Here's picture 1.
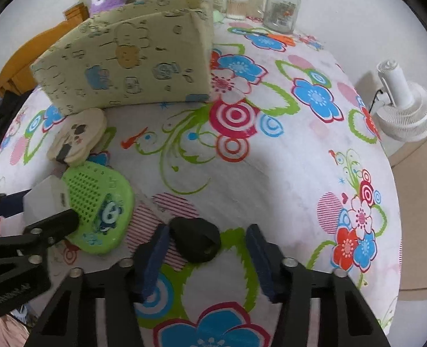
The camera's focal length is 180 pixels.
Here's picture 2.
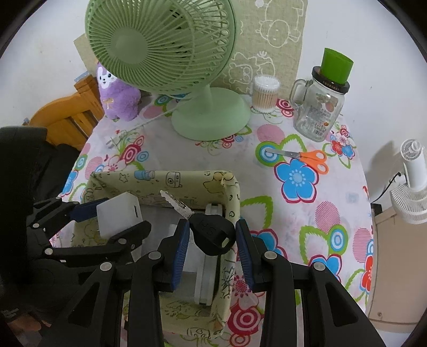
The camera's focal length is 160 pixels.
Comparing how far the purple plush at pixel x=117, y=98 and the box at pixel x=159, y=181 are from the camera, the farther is the purple plush.
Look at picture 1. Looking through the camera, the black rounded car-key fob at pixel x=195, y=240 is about 0.11 m away.
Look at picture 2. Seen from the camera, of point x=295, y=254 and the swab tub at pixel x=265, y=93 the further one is the swab tub at pixel x=265, y=93.
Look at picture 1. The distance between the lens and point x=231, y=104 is 0.17 m.
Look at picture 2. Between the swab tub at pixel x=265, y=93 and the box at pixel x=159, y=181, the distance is 0.27 m.
